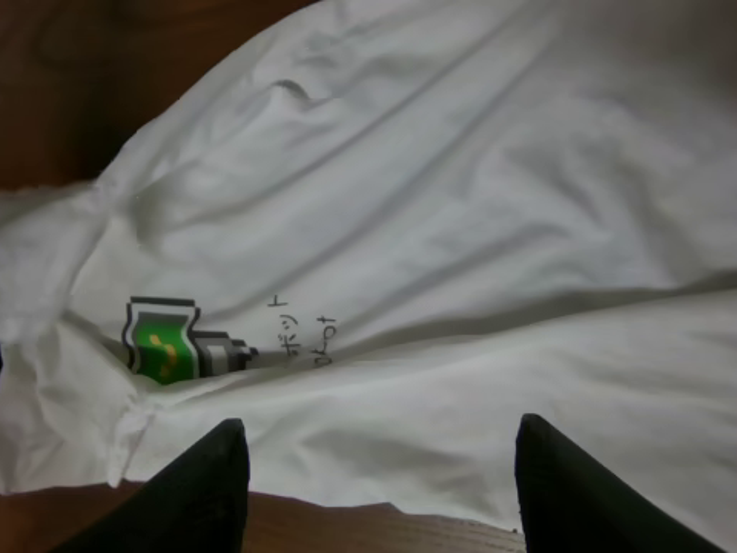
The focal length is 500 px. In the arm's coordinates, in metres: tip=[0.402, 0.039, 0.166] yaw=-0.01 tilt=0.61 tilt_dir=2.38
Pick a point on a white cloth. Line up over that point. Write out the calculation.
White cloth: pixel (533, 186)
Spot straight below the gripper: (534, 339)
Error right in the image ≈ -0.003 m
Error up in the image ≈ 0.075 m
Image right, in the arm's axes = (cos(yaw), sin(yaw)) = (cos(-0.01), sin(-0.01)) = (1.000, -0.010)
Image up, in the arm's axes = (-sin(yaw), cos(yaw)) = (0.010, 1.000)
Move = error right * image right + error up * image up = -0.003 * (1.000, -0.010) + 0.075 * (0.010, 1.000) = (-0.002, 0.075) m
New position = tip + move = (0.402, 0.039) + (-0.002, 0.075) = (0.400, 0.114) m
Length of the move = sqrt((-0.002)^2 + 0.075^2) = 0.075 m
Lined up before moving (within 0.02 m)? 0.075 >= 0.02, so no
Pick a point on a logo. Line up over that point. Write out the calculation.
Logo: pixel (178, 354)
Spot straight below the gripper: (534, 339)
Error right in the image ≈ -0.250 m
Error up in the image ≈ -0.030 m
Image right, in the arm's axes = (cos(yaw), sin(yaw)) = (cos(-0.01), sin(-0.01)) = (1.000, -0.010)
Image up, in the arm's axes = (-sin(yaw), cos(yaw)) = (0.010, 1.000)
Move = error right * image right + error up * image up = -0.250 * (1.000, -0.010) + (-0.030) * (0.010, 1.000) = (-0.250, -0.028) m
New position = tip + move = (0.402, 0.039) + (-0.250, -0.028) = (0.152, 0.011) m
Length of the move = sqrt((-0.250)^2 + (-0.028)^2) = 0.252 m
Lined up before moving (within 0.02 m)? 0.252 >= 0.02, so no
